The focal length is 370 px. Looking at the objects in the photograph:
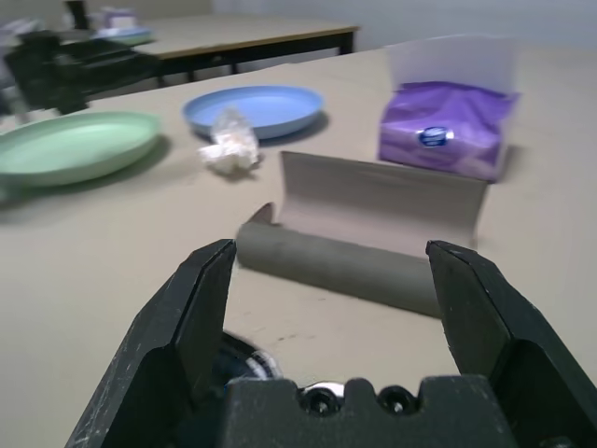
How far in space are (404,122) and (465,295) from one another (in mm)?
286

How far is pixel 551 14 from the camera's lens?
120.6cm

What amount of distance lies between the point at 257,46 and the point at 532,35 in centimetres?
95.8

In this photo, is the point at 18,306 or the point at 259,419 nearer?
the point at 259,419

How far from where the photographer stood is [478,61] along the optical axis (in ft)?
1.042

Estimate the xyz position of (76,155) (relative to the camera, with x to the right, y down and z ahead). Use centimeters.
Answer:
(-25.9, -7.9, 42.4)

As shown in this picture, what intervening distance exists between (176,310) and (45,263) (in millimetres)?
231

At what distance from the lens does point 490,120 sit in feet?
1.041

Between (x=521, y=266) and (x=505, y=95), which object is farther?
(x=505, y=95)

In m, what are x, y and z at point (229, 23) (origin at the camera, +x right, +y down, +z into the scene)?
(-0.297, -0.877, 1.600)

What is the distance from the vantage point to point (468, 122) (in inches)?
12.84

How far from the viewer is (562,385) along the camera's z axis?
66 millimetres

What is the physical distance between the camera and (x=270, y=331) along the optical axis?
8.00 inches

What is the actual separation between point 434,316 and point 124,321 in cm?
17.9

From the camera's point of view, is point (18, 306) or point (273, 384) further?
point (18, 306)

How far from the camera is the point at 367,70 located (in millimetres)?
758

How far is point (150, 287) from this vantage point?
9.25 inches

